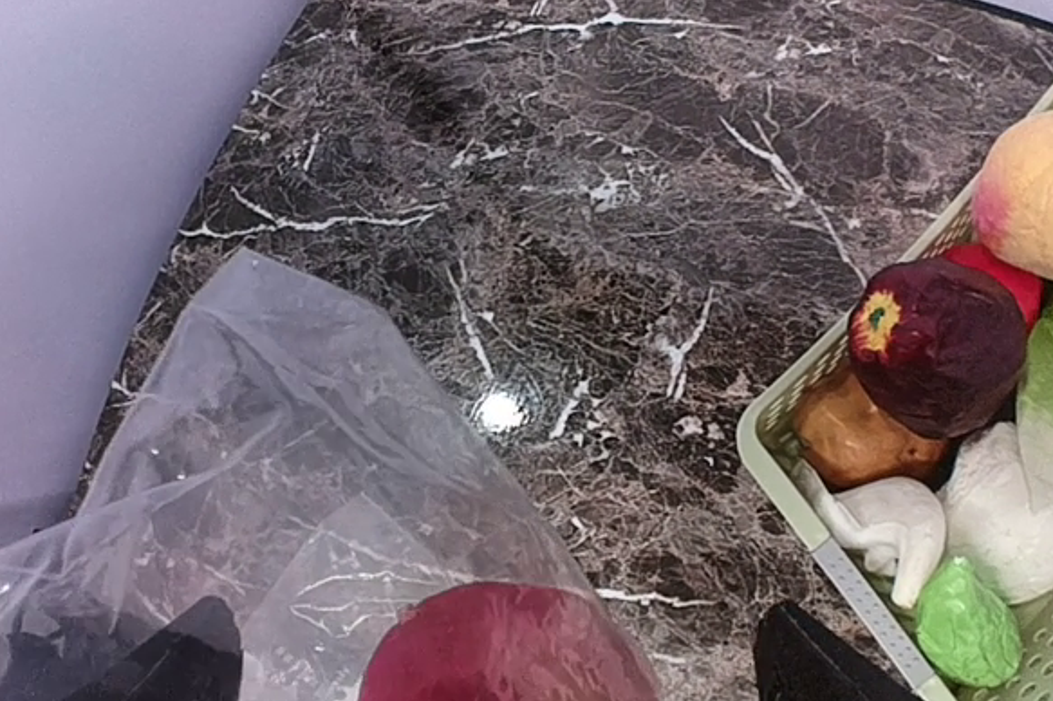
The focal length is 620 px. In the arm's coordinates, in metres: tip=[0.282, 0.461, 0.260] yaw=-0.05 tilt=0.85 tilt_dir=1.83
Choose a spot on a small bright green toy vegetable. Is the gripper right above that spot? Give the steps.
Small bright green toy vegetable: pixel (969, 636)
Where the gripper would land: (650, 573)
Gap right in the image ~ 0.137 m
Gap up in the image ~ -0.034 m
Image right, in the arm's axes = (cos(yaw), sin(yaw)) = (cos(-0.05), sin(-0.05)) = (0.999, -0.050)
Image up, in the arm's axes = (-sin(yaw), cos(yaw)) = (0.050, 0.999)
Move = gap right * image right + gap up * image up = 0.137 * (0.999, -0.050) + (-0.034) * (0.050, 0.999) = (0.135, -0.041) m
New position = tip + move = (0.282, 0.461) + (0.135, -0.041) = (0.417, 0.420) m
Distance to move = sqrt(0.135**2 + (-0.041)**2) = 0.141 m
Lined up (within 0.02 m)? 0.141 >= 0.02, so no
